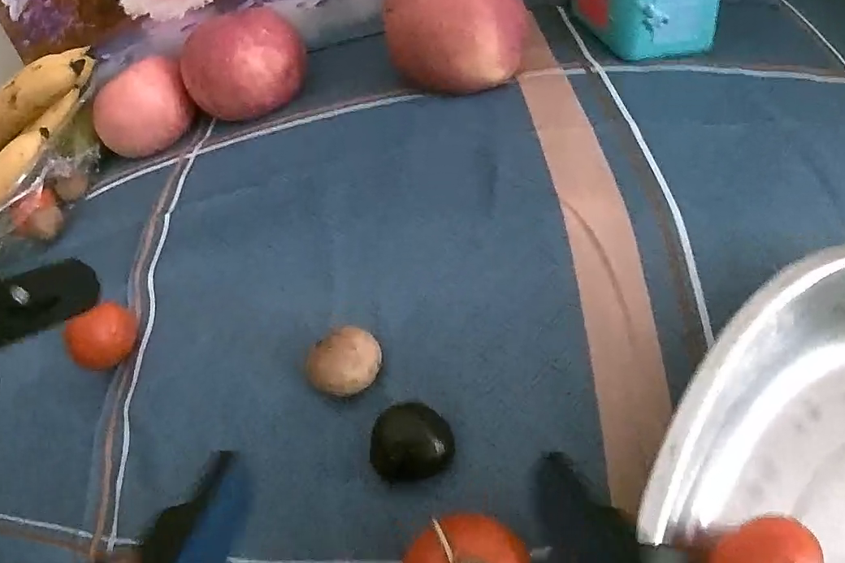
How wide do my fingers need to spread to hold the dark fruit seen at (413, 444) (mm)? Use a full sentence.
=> The breadth of the dark fruit seen at (413, 444) is about 25 millimeters.
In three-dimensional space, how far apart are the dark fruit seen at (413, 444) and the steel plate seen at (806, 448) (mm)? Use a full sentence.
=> The dark fruit seen at (413, 444) and the steel plate seen at (806, 448) are 134 millimeters apart.
